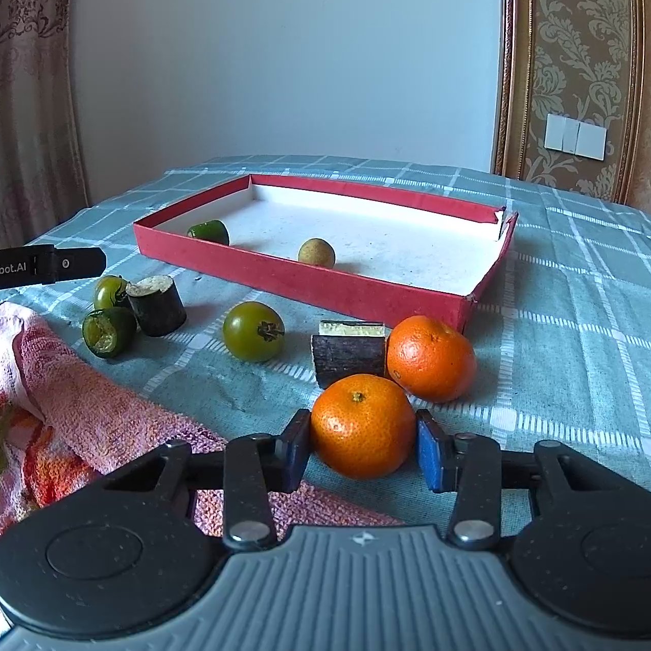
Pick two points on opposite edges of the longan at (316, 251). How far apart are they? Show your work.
Actual size: about 2.6 cm
Opposite edges: (300, 248), (335, 255)
Size in the image = sqrt((335 - 300)^2 + (255 - 248)^2) = 36 px
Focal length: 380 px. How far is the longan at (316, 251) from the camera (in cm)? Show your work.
Depth = focal length * actual size / size in the image = 380 * 2.6 / 36 = 27.4 cm
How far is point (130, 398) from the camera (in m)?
0.164
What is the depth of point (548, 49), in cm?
63.4
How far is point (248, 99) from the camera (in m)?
0.833
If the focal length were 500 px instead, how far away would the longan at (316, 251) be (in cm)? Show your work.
Depth = focal length * actual size / size in the image = 500 * 2.6 / 36 = 36.1 cm
